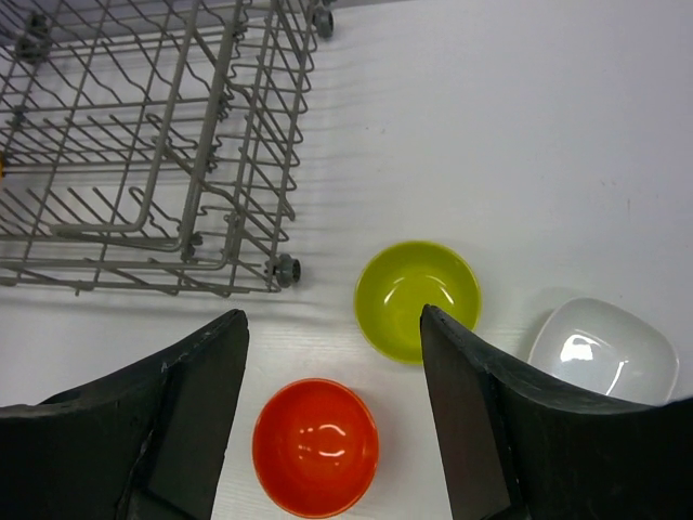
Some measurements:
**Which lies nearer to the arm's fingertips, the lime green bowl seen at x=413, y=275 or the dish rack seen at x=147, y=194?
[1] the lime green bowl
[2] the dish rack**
2

